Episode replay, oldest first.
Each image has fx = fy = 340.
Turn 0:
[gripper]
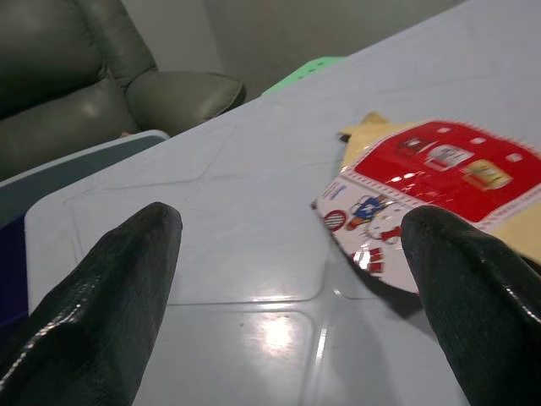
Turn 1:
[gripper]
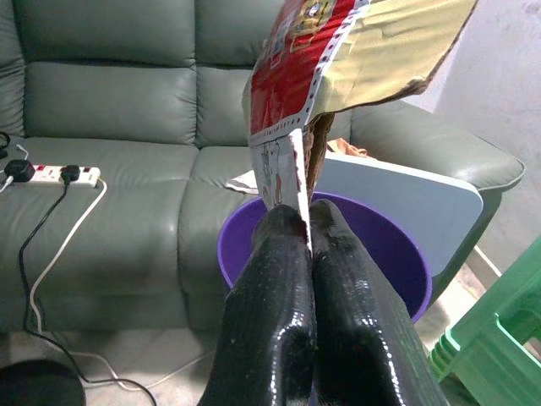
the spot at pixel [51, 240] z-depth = 70 centimetres
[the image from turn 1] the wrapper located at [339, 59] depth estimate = 10 centimetres
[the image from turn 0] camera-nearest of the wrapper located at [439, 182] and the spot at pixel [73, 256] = the wrapper located at [439, 182]
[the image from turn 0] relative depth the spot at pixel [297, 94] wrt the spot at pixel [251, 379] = 22 centimetres
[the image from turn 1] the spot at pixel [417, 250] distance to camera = 48 centimetres
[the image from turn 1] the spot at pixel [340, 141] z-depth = 109 centimetres
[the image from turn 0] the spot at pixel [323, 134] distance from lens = 28 centimetres
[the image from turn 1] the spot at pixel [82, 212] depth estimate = 74 centimetres
